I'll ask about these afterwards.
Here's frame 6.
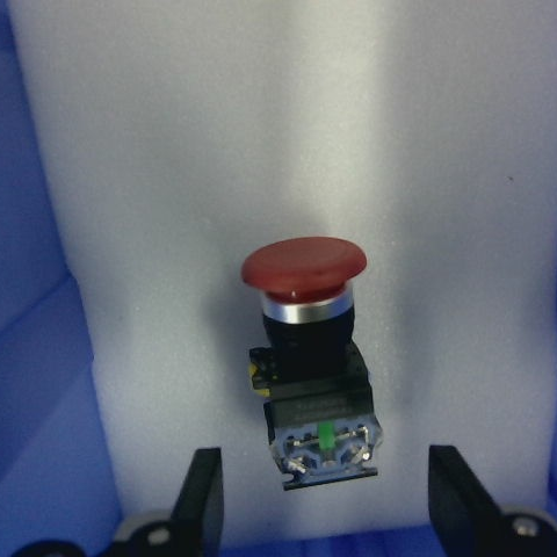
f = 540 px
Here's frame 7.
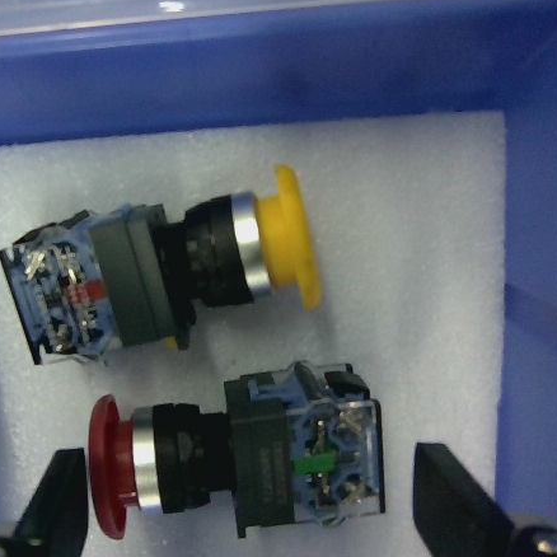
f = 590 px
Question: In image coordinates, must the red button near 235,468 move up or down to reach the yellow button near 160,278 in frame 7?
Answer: up

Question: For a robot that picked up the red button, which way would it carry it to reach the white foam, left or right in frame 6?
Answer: left

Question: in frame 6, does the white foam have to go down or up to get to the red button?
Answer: down

